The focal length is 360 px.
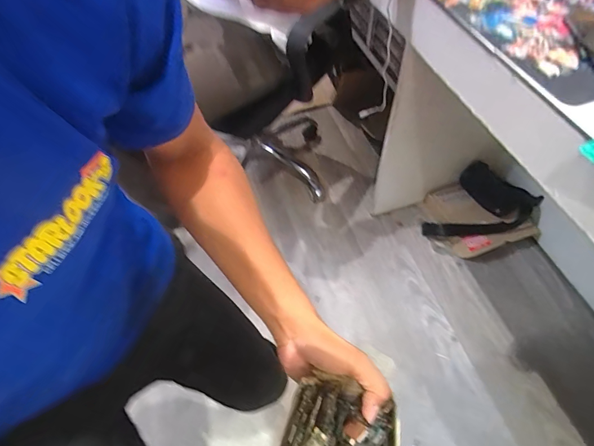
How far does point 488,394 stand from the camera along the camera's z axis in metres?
1.03

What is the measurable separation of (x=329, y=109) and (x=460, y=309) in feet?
3.52

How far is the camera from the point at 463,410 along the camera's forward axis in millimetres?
1020

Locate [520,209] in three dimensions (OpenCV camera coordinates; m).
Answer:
(0.763, -0.048, 1.247)

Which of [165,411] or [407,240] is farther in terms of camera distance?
[407,240]

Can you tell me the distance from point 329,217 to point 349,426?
104.2 centimetres

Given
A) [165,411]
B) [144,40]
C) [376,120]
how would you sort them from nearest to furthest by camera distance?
[144,40] → [165,411] → [376,120]

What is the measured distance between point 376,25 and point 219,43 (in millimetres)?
650

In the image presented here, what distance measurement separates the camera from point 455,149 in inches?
44.83

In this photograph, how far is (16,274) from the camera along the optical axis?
18.8 centimetres

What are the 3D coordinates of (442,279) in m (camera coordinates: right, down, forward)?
(0.492, 0.189, 1.236)

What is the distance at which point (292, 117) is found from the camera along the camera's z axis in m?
1.70

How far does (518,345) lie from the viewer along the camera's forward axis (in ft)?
3.58

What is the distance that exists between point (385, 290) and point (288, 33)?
82.6cm

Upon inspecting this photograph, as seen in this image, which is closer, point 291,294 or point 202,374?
point 291,294

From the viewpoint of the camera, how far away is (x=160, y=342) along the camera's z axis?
1.813 feet

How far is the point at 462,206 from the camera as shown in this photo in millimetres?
1300

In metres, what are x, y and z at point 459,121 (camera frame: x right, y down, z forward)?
(0.457, -0.286, 1.028)

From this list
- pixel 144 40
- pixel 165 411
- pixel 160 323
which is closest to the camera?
pixel 144 40

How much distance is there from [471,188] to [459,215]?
12.9cm

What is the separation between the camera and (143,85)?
23.4 cm

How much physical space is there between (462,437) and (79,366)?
3.292ft

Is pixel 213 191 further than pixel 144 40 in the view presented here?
Yes
